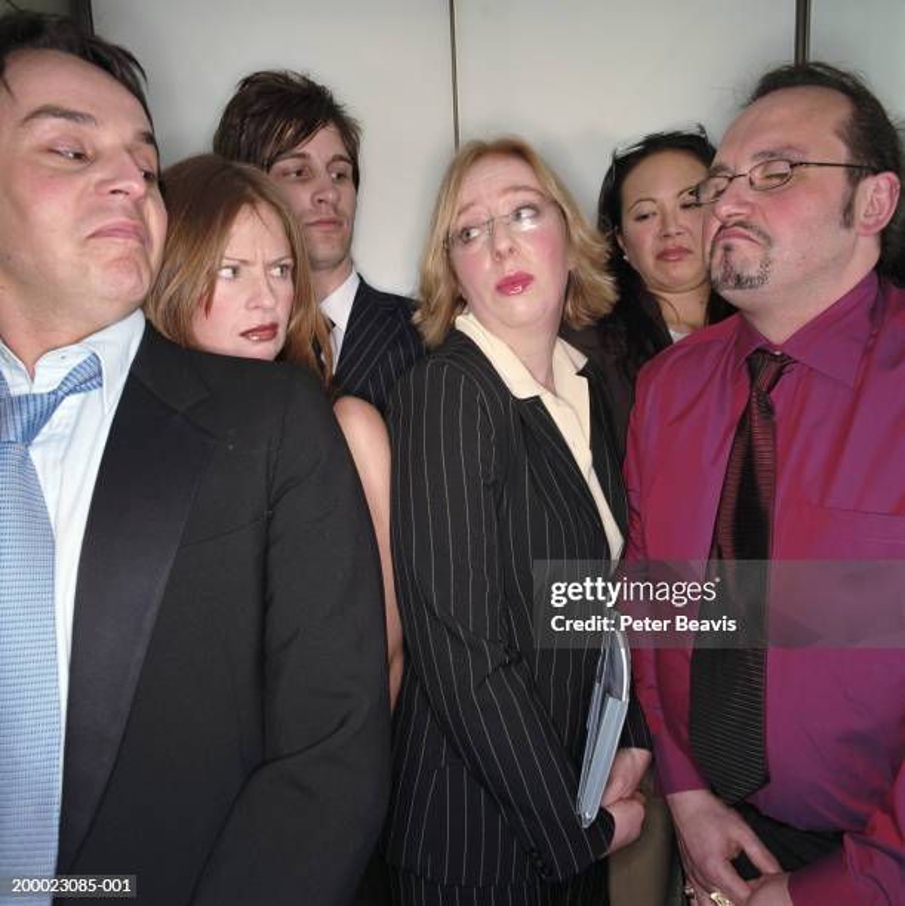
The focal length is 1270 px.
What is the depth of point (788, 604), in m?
1.249
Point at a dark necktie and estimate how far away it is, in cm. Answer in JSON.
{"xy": [747, 603], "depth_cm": 127.5}
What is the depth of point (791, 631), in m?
1.251
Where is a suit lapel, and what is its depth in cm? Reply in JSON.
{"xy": [126, 566], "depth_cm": 104.5}
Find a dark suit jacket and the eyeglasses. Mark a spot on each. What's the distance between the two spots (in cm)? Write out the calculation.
Dark suit jacket: at (485, 628), depth: about 123.0 cm
Eyeglasses: at (763, 176), depth: about 136.6 cm
Gap in the image plane: about 55.5 cm
Depth gap = 136.6 - 123.0 = 13.6 cm
Straight-line distance = sqrt(gap in the image plane^2 + depth gap^2) = sqrt(55.5^2 + 13.6^2) = 57.1 cm
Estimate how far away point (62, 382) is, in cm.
111.4
